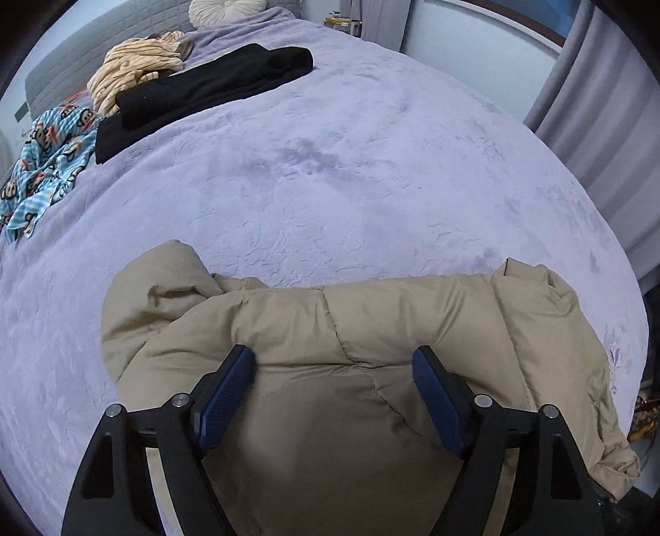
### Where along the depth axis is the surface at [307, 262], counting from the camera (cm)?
22.2 cm.

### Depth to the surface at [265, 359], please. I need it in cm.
12.1 cm.

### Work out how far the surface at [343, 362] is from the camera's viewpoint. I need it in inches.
4.9 in.

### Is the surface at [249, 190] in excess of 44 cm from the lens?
No.

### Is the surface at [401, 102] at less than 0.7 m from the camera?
Yes.

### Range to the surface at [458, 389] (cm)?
7.9 cm.

